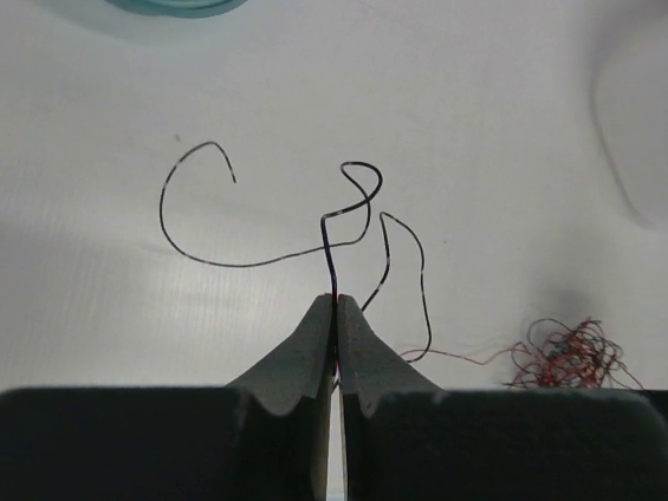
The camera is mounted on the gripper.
> please estimate depth for the spot at (545, 311)
(in centimetres) No need to be exact.
54 cm
> I want to know how far the spot at (306, 488) is from the camera. (in centimetres) No need to be exact.
6 cm
> What is the depth value of the spot at (127, 295), in centimetres? No need to be exact.
34 cm
> From the camera's point of view, is the spot at (111, 339) or the spot at (521, 370) farther away?
the spot at (521, 370)
> Give me the direct distance from the spot at (521, 370) to the spot at (77, 8). (in centimetres) No need to be exact.
54 cm
> depth of the spot at (401, 171)
(in centimetres) No need to be exact.
45 cm
> I'd like the distance from the camera to the spot at (77, 8). (in centimetres) No need to be exact.
32 cm
> How long would a straight line from the spot at (111, 339) to the spot at (545, 311) be, in centimetres? No need to be exact.
46 cm
